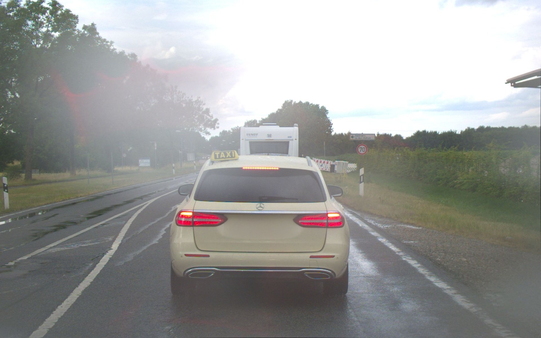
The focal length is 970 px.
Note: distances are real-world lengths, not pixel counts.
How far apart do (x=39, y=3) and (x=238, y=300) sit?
63715 millimetres

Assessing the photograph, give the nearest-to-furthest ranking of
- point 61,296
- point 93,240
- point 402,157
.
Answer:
1. point 61,296
2. point 93,240
3. point 402,157

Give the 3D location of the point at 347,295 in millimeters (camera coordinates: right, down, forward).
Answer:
(758, 1242, 9251)

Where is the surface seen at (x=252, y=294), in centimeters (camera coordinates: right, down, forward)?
(-15, 119, 902)

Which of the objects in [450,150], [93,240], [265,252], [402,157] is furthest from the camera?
[402,157]

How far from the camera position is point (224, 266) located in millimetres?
8950

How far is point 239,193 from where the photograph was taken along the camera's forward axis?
905 cm

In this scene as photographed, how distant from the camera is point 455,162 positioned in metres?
41.9

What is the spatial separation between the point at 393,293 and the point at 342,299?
1151 millimetres

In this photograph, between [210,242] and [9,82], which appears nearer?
[210,242]

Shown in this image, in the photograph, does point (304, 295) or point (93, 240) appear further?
point (93, 240)

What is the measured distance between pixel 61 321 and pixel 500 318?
400cm

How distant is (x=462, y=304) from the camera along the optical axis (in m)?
9.70

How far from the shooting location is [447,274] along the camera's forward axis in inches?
477

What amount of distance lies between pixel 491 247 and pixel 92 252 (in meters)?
6.60

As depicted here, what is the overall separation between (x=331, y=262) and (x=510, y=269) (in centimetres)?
552

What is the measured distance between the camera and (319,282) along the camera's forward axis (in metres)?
8.96

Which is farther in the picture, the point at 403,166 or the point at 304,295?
the point at 403,166

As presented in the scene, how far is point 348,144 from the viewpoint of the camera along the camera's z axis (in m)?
53.0

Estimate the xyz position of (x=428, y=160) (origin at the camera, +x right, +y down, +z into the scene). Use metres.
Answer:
(8.18, -0.28, 49.25)

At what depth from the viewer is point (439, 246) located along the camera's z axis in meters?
16.2

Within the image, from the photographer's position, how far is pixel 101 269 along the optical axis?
12479mm

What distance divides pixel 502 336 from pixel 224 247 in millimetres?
2633
